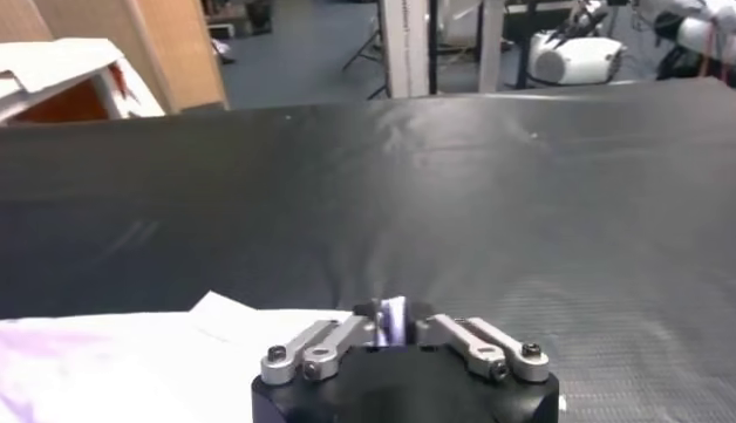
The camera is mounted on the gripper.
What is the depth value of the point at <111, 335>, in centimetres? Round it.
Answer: 24 centimetres
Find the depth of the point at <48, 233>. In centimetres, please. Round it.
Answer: 34 centimetres
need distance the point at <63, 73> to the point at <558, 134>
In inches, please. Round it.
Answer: 41 inches
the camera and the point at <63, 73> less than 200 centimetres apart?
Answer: yes
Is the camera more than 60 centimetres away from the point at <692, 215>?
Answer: no
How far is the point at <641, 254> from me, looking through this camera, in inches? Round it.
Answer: 10 inches
